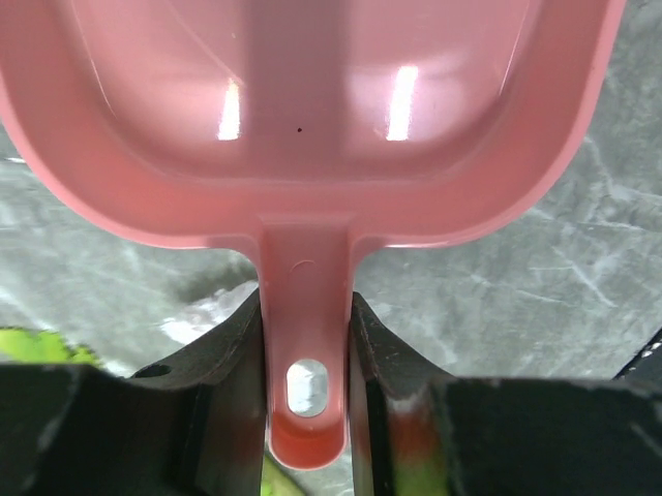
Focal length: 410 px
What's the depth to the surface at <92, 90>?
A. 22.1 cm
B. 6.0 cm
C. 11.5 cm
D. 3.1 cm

C

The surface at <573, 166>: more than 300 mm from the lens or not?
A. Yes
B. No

B

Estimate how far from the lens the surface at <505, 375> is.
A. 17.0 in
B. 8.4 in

B

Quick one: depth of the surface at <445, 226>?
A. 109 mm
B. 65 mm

A

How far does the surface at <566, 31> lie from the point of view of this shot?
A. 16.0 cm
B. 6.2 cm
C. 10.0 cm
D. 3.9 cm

C

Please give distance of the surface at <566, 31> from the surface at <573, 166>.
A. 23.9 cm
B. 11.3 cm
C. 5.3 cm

C

